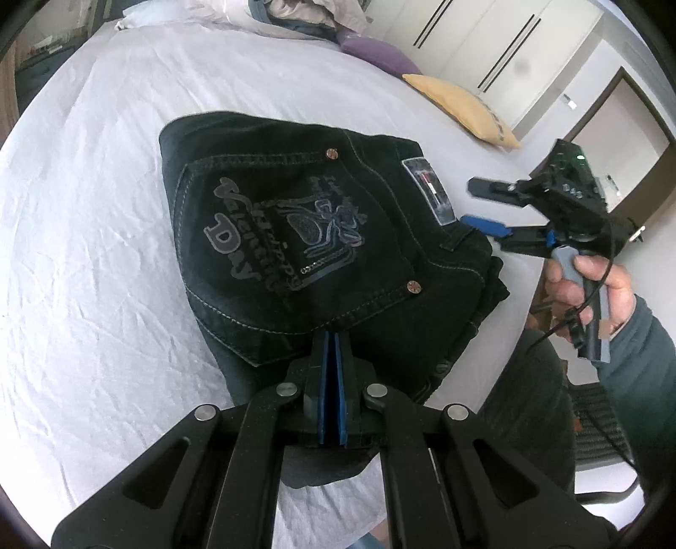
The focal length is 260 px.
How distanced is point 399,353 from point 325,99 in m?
0.405

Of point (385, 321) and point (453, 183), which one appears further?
point (453, 183)

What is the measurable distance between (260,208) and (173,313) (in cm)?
8.0

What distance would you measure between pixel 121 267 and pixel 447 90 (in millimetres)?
1055

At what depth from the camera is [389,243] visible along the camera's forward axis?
176 mm

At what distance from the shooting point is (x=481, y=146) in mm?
628

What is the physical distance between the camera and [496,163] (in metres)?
0.590

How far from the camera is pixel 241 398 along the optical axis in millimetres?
107

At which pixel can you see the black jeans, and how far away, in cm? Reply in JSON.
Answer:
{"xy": [303, 236], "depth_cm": 15.5}

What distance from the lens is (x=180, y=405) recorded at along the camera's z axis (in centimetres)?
10.0

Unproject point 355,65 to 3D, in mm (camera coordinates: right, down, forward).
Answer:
(72, -681, 644)

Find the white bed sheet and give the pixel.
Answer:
[93,219]

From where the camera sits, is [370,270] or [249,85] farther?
[249,85]

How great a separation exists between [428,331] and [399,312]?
21 millimetres

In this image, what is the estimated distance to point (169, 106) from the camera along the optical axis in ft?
0.742

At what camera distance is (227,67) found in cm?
34.6

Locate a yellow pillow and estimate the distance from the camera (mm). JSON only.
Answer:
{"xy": [460, 104], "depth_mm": 689}

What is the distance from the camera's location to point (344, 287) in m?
0.151

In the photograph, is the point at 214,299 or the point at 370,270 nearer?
the point at 214,299

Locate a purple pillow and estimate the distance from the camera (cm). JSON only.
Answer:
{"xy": [380, 55], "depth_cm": 76.2}

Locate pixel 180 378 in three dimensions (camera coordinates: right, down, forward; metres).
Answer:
(-0.078, 0.052, 0.108)
